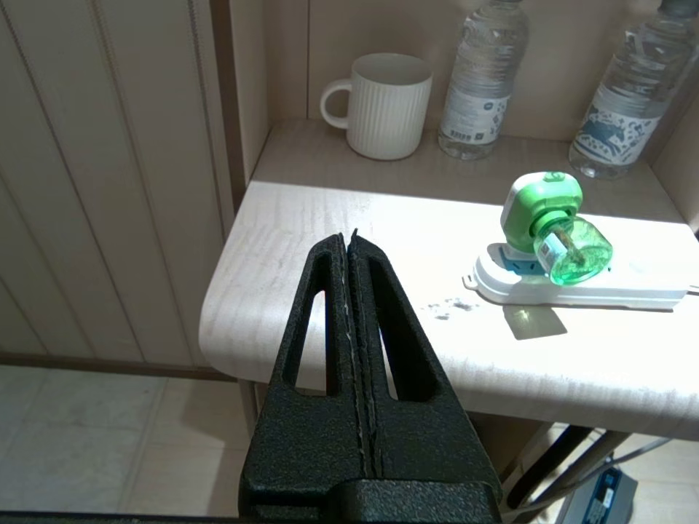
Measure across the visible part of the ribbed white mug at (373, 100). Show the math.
Real size ≈ 12.0 cm
Endpoints: (363, 155), (383, 53)
Size in the image = sqrt((383 - 363)^2 + (155 - 53)^2) = 104 px
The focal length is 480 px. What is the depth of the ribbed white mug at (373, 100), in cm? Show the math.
Distance = focal length * real size / size in the image = 480 * 12.0 / 104 = 55.4 cm
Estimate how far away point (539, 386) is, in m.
0.392
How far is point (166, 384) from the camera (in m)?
1.451
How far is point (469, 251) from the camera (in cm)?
47.4
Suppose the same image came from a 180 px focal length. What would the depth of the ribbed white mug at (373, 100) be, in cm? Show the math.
Distance = focal length * real size / size in the image = 180 * 12.0 / 104 = 20.8 cm
